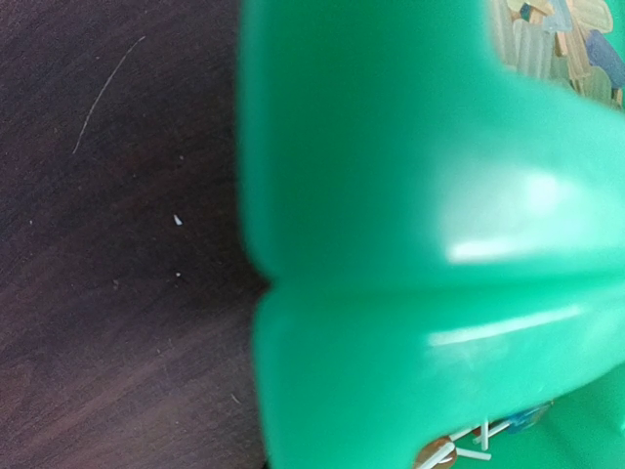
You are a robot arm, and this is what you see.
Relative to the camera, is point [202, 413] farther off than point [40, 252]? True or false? True.
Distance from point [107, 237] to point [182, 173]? 41 millimeters.
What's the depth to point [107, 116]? 104 millimeters.
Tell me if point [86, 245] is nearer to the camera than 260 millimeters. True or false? True.
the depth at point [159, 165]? 113 millimeters.
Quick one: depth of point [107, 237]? 113 millimeters.
